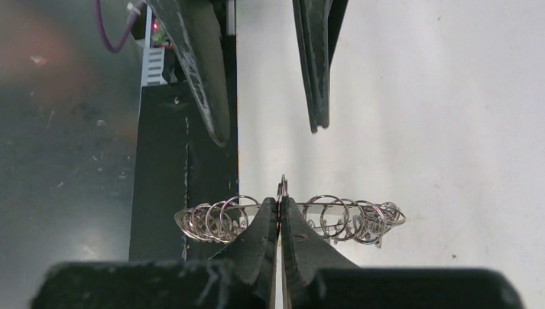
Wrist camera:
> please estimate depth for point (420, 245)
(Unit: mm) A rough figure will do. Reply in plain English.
348 mm.
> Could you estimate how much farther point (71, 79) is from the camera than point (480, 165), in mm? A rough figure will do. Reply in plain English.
That's about 82 mm.
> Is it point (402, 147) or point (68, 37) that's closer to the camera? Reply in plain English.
Point (402, 147) is the nearer one.
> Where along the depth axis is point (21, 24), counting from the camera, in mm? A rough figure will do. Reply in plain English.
I'd say 485 mm.
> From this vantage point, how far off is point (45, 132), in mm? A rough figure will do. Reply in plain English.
About 429 mm.
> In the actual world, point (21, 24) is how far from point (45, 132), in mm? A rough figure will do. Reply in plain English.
Estimated: 179 mm.
